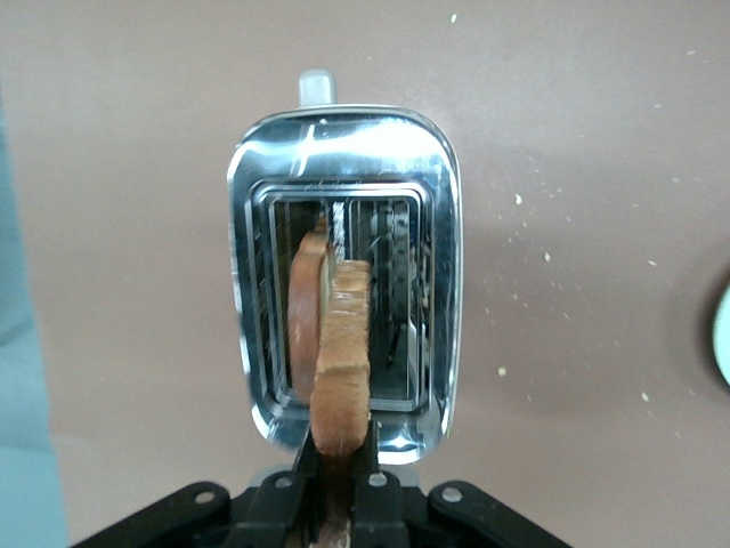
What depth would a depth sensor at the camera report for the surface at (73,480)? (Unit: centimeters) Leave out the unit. 61.3
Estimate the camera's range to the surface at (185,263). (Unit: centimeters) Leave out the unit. 50.0
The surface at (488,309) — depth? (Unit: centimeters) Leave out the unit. 46.7
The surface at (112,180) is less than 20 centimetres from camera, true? no
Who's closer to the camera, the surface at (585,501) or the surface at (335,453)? surface at (335,453)
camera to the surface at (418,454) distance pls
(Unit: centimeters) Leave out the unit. 31.8
